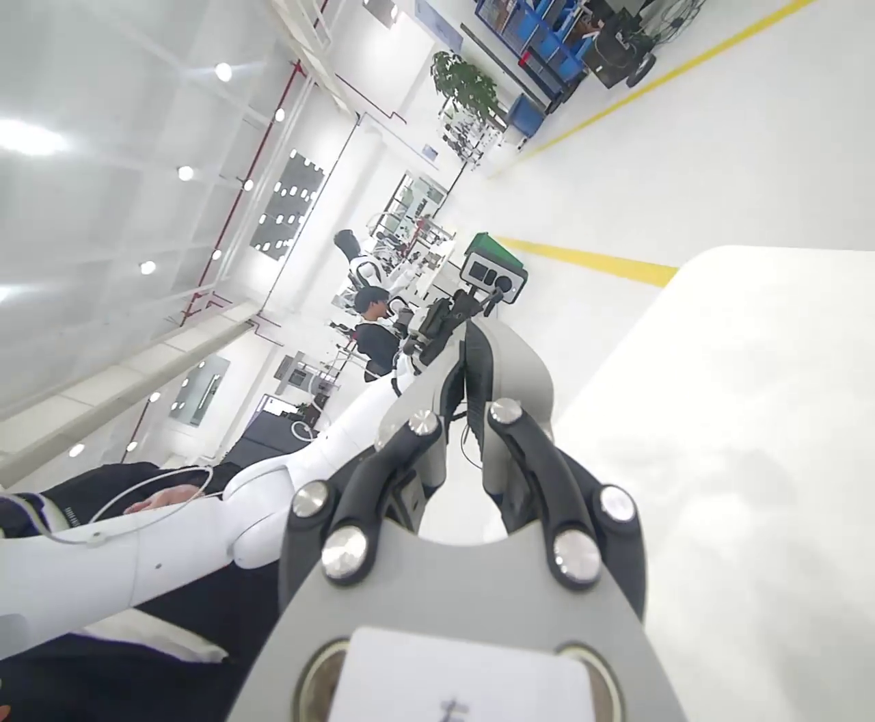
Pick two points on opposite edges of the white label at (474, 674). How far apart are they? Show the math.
Real size: about 3.6 cm
Opposite edges: (341, 674), (587, 674)
Size in pixels = 587 - 341 = 246 px
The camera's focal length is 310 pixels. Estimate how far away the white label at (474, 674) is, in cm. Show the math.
Depth = focal length * real size / size in pixels = 310 * 3.6 / 246 = 4.5 cm
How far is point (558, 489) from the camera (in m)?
0.069
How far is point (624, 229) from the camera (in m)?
1.766
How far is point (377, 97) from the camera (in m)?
6.261
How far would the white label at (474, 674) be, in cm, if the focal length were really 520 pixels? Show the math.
Depth = focal length * real size / size in pixels = 520 * 3.6 / 246 = 7.6 cm
